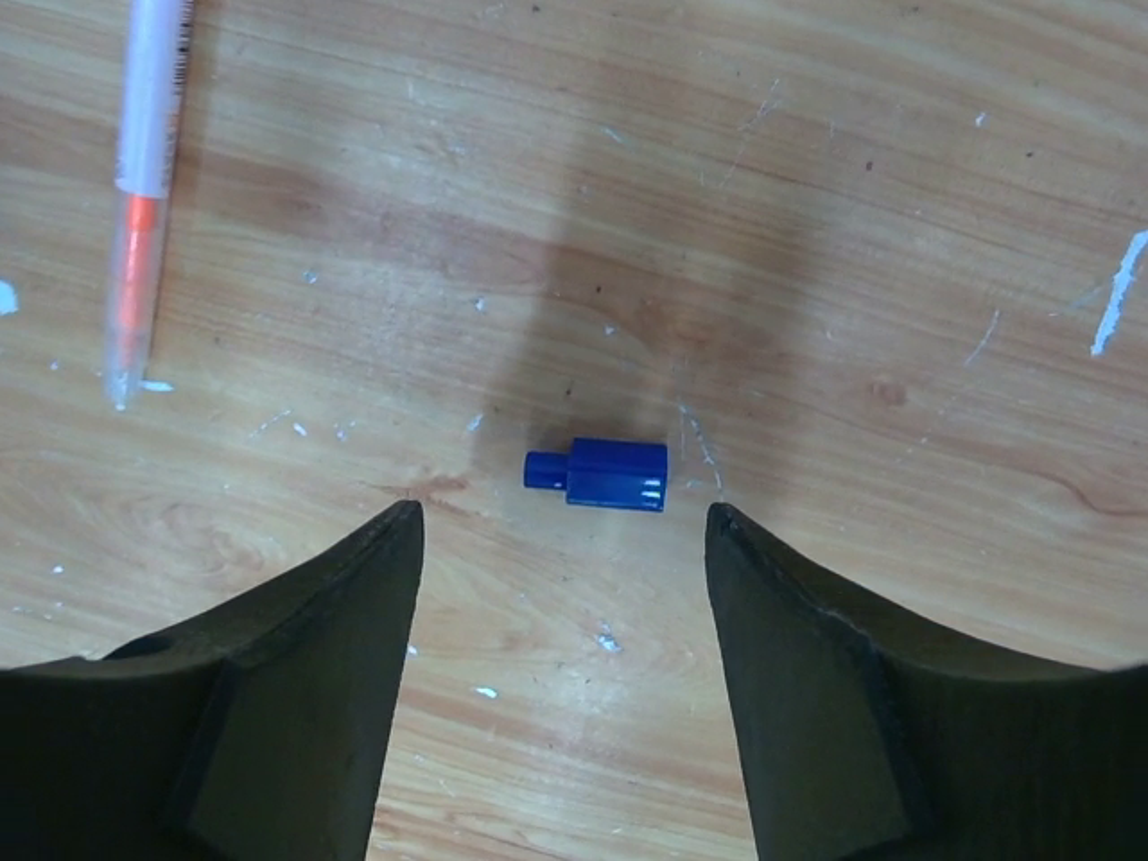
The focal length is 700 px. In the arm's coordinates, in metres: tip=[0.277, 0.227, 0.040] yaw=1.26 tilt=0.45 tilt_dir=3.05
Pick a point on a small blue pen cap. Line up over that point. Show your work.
Small blue pen cap: pixel (603, 474)
Where the gripper would land: (548, 481)
Offset right in the picture: about 0.013 m
Offset up in the picture: about 0.003 m
Picture right, in the arm's axes = (cos(yaw), sin(yaw)) = (cos(1.26), sin(1.26)) = (0.306, 0.952)
Picture up, in the arm's axes = (-sin(yaw), cos(yaw)) = (-0.952, 0.306)
Move = offset right * picture right + offset up * picture up = 0.013 * (0.306, 0.952) + 0.003 * (-0.952, 0.306) = (0.001, 0.013) m
Goal = tip + move = (0.277, 0.227) + (0.001, 0.013) = (0.278, 0.240) m
Length of the move = sqrt(0.001^2 + 0.013^2) = 0.013 m
Already lined up (within 0.02 m)? 0.013 < 0.02, so yes
